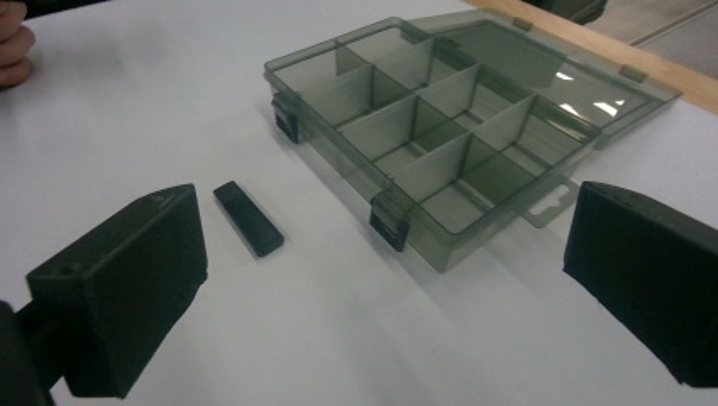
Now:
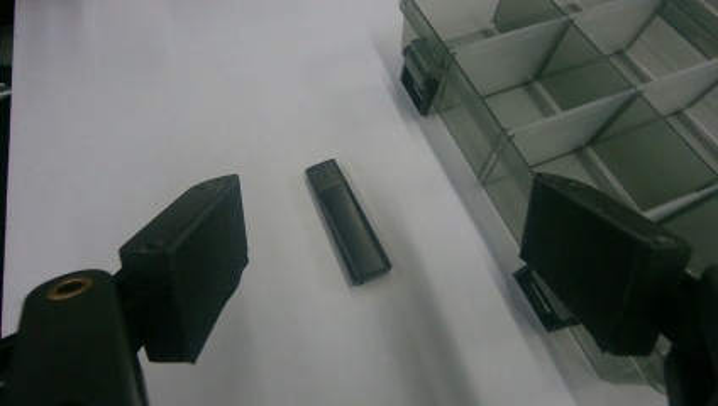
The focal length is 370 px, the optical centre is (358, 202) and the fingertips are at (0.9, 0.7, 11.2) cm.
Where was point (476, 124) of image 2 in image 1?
[332, 143]
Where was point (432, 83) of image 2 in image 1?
[293, 118]
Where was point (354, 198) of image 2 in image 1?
[252, 202]
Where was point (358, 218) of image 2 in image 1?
[256, 214]
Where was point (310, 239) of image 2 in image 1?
[223, 236]
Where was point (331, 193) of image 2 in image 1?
[233, 202]
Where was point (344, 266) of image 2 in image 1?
[250, 247]
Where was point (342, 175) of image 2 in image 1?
[241, 189]
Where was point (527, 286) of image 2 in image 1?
[378, 227]
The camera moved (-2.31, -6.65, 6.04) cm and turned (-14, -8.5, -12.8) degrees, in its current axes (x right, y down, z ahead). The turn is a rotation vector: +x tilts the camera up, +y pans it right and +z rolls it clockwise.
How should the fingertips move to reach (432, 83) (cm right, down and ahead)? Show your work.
Same point in image 1: (293, 118)
Lens distortion: small
With the camera's turn undone = (293, 118) rotated by (14, 8.5, 12.8) degrees = (377, 10)
Disparity in y = 10 − 83 = -73 px
Pixels from centre = 10 − 202 = -192 px
Depth = (focal length × move down − pixels from centre × move ahead) / disparity = (370 × (-6.65) − (-192) × 6.04) / (-73) = (-2460.5 − (-1159.68)) / (-73) = -1300.82 / (-73) = 17.8 cm
Right of the camera = (x − centre x) × depth / focal length = (432 − 358) × 17.8 / 370 = 3.6 cm
Down from the camera = (y − centre y) × depth / focal length = (83 − 202) × 17.8 / 370 = -5.7 cm
Offset = (right, down, depth) − fingertips = (3.6, -5.7, 17.8) − (0.9, 0.7, 11.2) = (2.7, -6.4, 6.6) cm
Between the fingers? no
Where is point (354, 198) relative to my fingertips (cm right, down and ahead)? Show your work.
Same point in image 1: (252, 202)
Lens distortion: small
With the camera's turn undone = (252, 202) rotated by (14, 8.5, 12.8) degrees = (319, 94)
Disparity in y = 94 − 198 = -104 px
Pixels from centre = 94 − 202 = -108 px
Depth = (focal length × move down − pixels from centre × move ahead) / disparity = (370 × (-6.65) − (-108) × 6.04) / (-104) = (-2460.5 − (-652.32)) / (-104) = -1808.18 / (-104) = 17.4 cm
Right of the camera = (x − centre x) × depth / focal length = (354 − 358) × 17.4 / 370 = -0.2 cm
Down from the camera = (y − centre y) × depth / focal length = (198 − 202) × 17.4 / 370 = -0.2 cm
Offset = (right, down, depth) − fingertips = (-0.2, -0.2, 17.4) − (0.9, 0.7, 11.2) = (-1.1, -0.9, 6.2) cm
Between the fingers? no
